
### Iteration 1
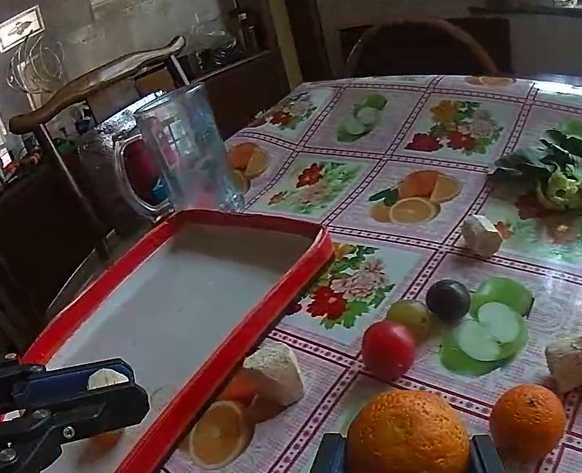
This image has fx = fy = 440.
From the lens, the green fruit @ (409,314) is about 24.4 centimetres away.
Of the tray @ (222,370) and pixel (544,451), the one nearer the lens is pixel (544,451).
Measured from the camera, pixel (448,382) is 21.9 centimetres away.

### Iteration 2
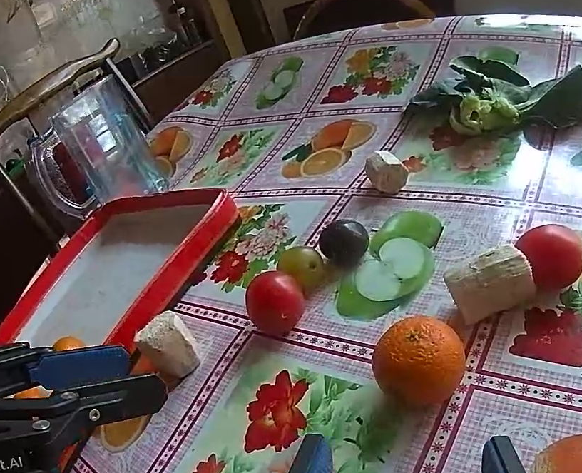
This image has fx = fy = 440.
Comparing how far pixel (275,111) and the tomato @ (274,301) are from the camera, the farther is pixel (275,111).
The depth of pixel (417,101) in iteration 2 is 37.1 centimetres.
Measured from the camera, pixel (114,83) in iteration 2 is 41.9 centimetres away.
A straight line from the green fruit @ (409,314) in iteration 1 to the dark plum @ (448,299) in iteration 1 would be 2.7 centimetres long.
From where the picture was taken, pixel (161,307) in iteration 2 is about 27.7 centimetres away.
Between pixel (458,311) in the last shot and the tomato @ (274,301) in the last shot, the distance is 8.9 centimetres.
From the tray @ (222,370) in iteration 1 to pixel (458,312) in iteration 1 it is 14.9 centimetres.
